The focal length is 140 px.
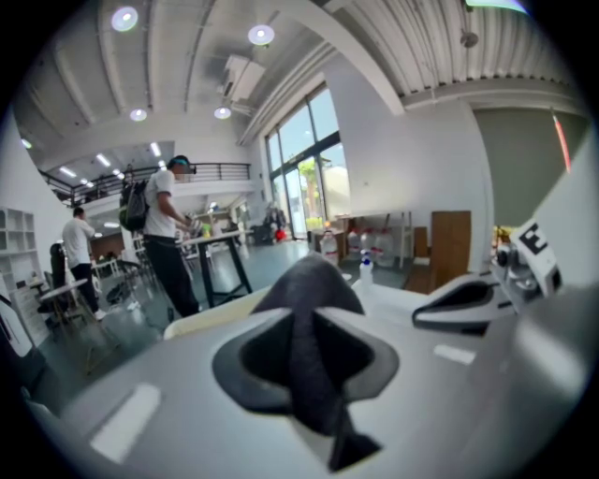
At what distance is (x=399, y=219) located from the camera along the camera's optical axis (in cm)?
193.2

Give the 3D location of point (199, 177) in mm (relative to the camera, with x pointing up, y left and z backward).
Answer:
(2323, 3660, -4235)

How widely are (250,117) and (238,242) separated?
5.14 meters

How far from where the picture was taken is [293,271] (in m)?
0.13

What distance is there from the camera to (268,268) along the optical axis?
2.51 m

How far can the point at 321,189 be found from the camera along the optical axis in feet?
11.01

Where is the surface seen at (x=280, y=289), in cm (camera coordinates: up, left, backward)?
(-4.2, 1.8, -11.8)

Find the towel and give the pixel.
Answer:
[314,361]

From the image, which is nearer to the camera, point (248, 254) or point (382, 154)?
point (382, 154)

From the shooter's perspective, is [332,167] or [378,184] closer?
[378,184]

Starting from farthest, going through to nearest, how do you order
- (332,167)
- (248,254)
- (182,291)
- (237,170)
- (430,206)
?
1. (237,170)
2. (248,254)
3. (332,167)
4. (430,206)
5. (182,291)

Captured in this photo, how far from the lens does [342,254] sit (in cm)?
238.1

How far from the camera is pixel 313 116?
3.03 m

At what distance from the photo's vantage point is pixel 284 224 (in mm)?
4479

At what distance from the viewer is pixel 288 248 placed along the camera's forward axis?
3.80 meters

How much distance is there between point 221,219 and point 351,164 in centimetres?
502.7

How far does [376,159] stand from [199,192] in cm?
537.3

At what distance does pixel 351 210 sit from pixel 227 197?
16.072 feet
